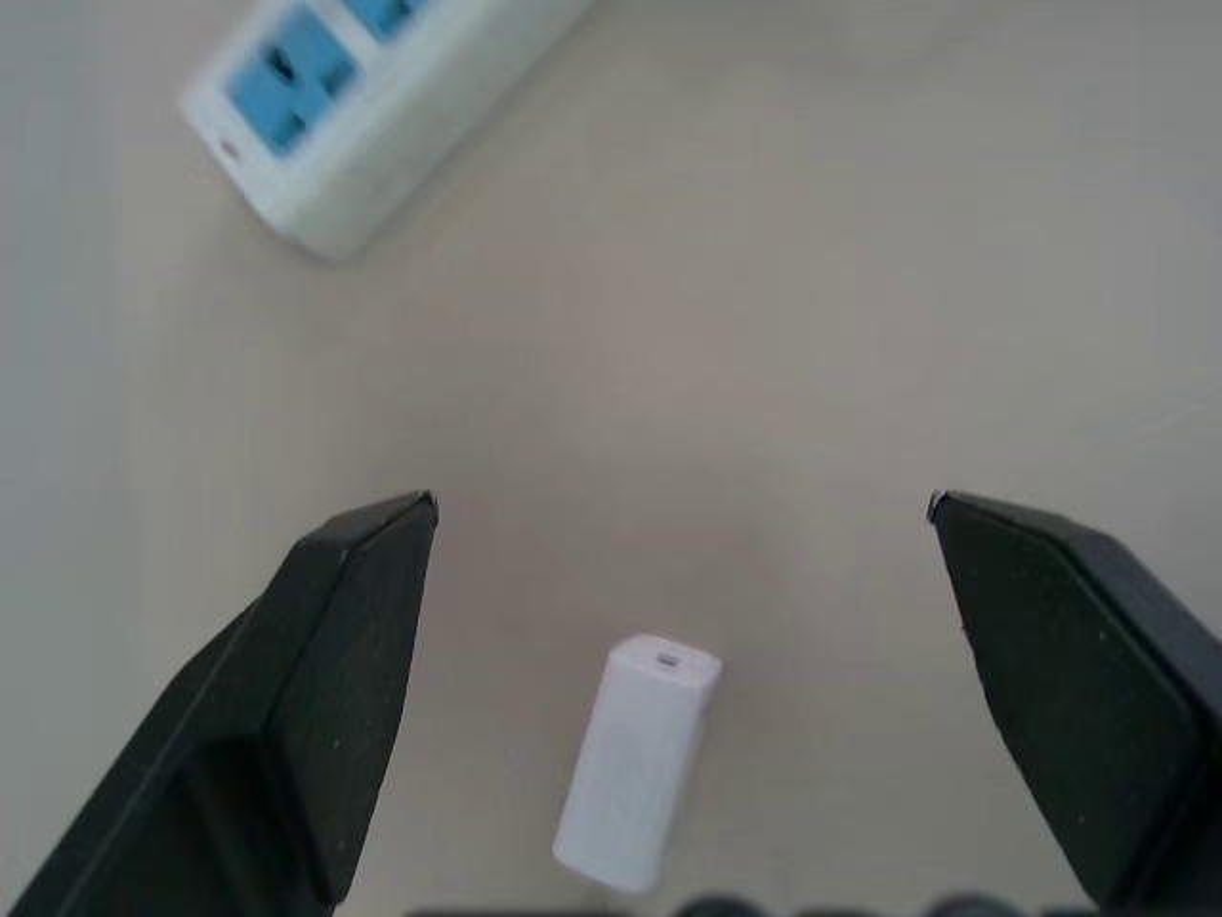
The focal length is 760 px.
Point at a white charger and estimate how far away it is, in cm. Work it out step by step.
Position in the image: (642, 765)
Endpoints: (580, 746), (686, 778)
Apparent size = √((686 − 580)² + (778 − 746)²) = 111 px
Actual size ≈ 2.3 cm
Depth = focal length × actual size / apparent size = 760 × 2.3 / 111 = 15.7 cm
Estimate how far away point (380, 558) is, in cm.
8.2
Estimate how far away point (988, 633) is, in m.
0.09
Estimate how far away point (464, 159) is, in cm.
22.1
